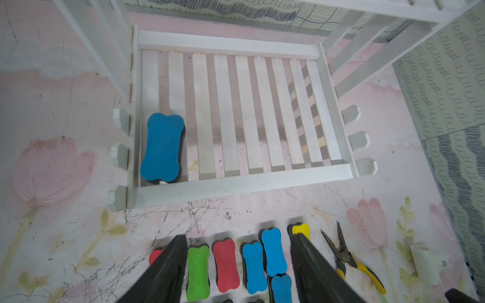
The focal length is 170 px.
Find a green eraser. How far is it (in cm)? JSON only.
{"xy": [197, 257], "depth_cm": 27.8}
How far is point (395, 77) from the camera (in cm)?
53.5
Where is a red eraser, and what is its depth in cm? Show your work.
Pixel: (228, 280)
Opposite edges: (216, 266), (236, 264)
Apparent size = sqrt((236 - 216)^2 + (266 - 264)^2) = 20 px
Real size ≈ 3.4 cm
Distance = focal length * real size / apparent size = 170 * 3.4 / 20 = 28.9 cm
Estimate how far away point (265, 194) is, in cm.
35.0
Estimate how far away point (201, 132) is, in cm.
21.3
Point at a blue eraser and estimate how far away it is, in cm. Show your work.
Pixel: (160, 167)
Opposite edges: (160, 180), (166, 115)
Apparent size = sqrt((166 - 160)^2 + (180 - 115)^2) = 65 px
Real size ≈ 6.8 cm
Distance = focal length * real size / apparent size = 170 * 6.8 / 65 = 17.8 cm
